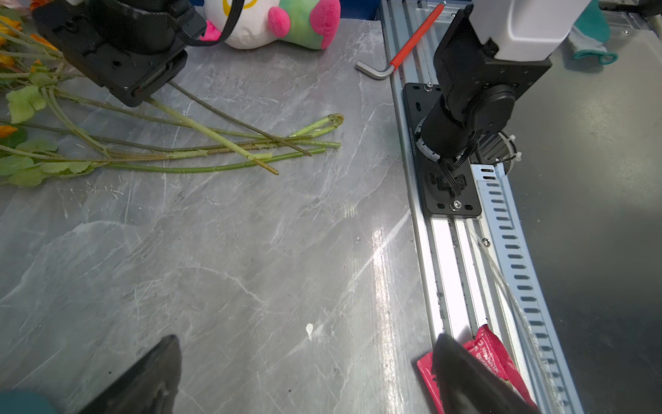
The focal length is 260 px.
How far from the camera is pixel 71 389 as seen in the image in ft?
0.679

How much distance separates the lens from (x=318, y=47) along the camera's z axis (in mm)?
388

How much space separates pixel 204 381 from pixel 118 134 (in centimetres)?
28.8

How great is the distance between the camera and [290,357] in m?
0.245

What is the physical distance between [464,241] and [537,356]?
12.1 centimetres

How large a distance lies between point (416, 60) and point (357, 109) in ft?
0.485

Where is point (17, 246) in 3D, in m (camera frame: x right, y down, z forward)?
(-0.323, 0.038, 0.239)

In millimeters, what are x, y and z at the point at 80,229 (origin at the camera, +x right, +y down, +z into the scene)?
(-268, 23, 255)

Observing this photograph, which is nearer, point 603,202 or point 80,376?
point 80,376

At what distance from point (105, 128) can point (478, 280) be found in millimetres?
479

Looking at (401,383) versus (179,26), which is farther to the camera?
(401,383)

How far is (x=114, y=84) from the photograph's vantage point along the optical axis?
0.167 meters

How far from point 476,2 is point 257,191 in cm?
26.7

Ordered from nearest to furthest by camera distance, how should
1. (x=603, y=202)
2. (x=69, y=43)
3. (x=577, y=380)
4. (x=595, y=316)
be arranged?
1. (x=69, y=43)
2. (x=577, y=380)
3. (x=595, y=316)
4. (x=603, y=202)

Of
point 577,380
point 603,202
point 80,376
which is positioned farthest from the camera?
point 603,202

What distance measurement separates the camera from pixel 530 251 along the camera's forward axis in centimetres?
33.1

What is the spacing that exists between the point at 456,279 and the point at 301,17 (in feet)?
1.213

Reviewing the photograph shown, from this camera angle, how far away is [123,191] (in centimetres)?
27.7

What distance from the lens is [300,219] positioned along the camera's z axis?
0.299m

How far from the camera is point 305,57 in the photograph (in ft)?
1.311

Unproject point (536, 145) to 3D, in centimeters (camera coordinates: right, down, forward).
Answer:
(29.2, -8.3, 39.8)

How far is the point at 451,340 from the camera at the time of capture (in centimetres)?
9.5
